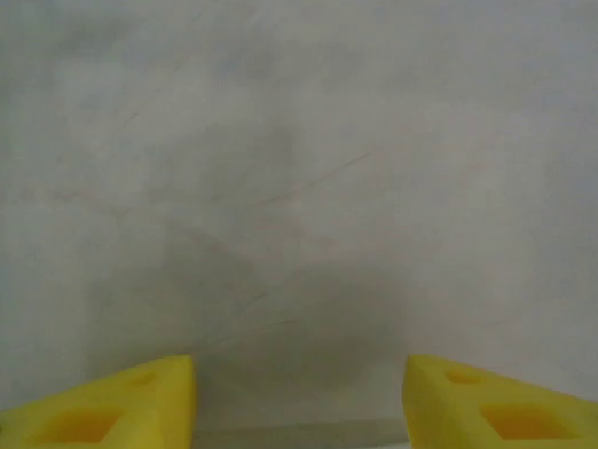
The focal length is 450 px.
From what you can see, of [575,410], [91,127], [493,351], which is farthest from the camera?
[493,351]

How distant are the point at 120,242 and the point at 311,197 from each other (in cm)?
4.0

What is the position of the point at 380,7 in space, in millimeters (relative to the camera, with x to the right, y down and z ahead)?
(18, -47, 94)

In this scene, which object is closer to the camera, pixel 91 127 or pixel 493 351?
pixel 91 127

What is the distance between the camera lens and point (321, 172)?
0.316ft

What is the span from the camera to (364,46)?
3.73 inches

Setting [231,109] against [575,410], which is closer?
[575,410]

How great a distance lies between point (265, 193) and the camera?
0.095m

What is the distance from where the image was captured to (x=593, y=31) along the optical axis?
0.103 metres

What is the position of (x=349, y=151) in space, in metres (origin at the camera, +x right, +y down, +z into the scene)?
(0.011, -0.016, 0.097)

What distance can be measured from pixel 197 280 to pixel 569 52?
9.9 cm

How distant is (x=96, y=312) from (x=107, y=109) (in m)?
0.041

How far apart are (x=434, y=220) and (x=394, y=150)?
0.018 metres

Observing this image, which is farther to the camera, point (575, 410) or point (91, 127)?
point (91, 127)

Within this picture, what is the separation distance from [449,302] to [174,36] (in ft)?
0.274

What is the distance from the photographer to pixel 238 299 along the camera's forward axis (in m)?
0.096

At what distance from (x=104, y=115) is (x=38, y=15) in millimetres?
22

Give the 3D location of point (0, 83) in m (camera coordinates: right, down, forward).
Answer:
(-0.057, -0.027, 0.084)

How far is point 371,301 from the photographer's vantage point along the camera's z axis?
10.2 cm

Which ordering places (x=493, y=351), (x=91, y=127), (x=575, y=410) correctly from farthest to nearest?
(x=493, y=351), (x=91, y=127), (x=575, y=410)

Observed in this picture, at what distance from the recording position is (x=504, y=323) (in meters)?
0.108

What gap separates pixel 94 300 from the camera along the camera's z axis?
0.091 meters

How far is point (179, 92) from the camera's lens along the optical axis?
90 mm
